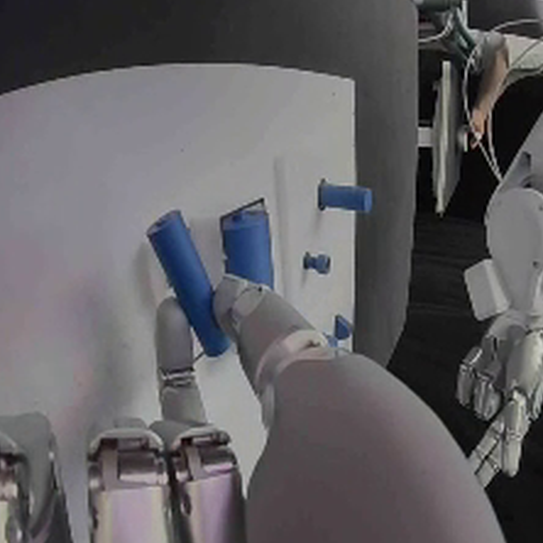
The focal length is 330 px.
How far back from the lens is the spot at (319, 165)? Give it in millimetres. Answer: 285 millimetres.
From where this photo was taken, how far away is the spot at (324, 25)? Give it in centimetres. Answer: 28.9 centimetres.
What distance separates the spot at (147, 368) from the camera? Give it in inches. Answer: 6.1 inches.
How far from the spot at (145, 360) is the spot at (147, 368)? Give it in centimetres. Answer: 0.4 centimetres.
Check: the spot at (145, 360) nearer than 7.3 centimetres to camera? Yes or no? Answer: No.
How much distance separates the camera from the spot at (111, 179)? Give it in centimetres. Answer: 13.4 centimetres.
